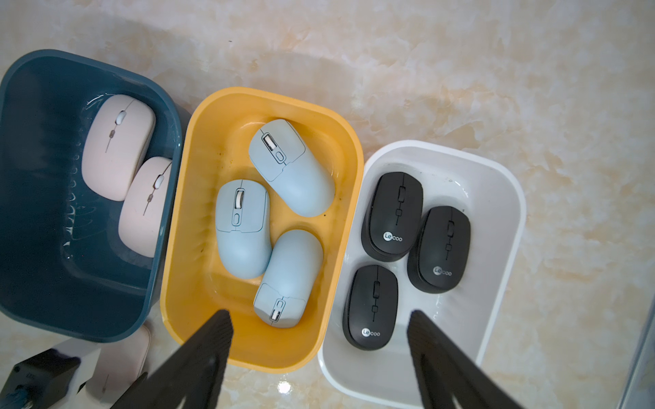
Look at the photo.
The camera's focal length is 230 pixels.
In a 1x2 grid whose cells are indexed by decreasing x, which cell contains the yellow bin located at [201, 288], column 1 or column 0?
Column 1.
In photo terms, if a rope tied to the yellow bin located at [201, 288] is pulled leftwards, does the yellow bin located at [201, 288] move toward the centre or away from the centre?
Away from the centre.
